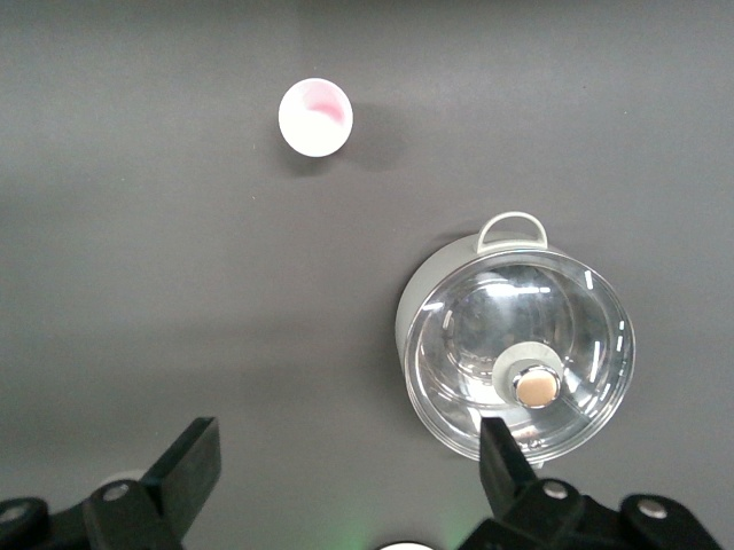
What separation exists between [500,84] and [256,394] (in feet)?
1.667

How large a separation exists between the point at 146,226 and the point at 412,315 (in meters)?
0.357

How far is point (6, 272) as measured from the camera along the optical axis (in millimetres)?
576

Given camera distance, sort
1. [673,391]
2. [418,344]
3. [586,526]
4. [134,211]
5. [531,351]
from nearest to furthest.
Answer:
[586,526] → [531,351] → [418,344] → [134,211] → [673,391]

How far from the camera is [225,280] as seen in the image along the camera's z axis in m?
0.577

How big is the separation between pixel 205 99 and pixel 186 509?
511mm

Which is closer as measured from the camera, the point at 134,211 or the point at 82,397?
the point at 134,211

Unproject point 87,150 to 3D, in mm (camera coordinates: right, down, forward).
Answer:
(-348, -156, 542)

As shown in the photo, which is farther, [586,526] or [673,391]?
[673,391]

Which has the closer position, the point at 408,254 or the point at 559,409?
the point at 559,409

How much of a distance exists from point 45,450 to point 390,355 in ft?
1.695

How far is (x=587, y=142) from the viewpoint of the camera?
0.536 metres

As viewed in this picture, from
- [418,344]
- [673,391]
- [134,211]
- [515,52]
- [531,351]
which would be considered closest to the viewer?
[531,351]

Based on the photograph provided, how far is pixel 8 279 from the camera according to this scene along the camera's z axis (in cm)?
57.8

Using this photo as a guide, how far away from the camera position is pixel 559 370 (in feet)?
1.369

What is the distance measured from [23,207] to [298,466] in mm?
501

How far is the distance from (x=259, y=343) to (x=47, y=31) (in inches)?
17.58

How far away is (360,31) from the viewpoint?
0.511m

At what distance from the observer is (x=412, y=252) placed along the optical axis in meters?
0.567

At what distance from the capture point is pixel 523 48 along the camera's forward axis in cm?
51.3

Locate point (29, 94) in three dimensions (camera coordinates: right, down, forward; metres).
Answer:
(-0.409, -0.219, 0.528)

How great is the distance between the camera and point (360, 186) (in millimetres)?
550

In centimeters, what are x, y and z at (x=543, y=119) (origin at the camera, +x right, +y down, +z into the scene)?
(20.8, -18.9, 53.0)
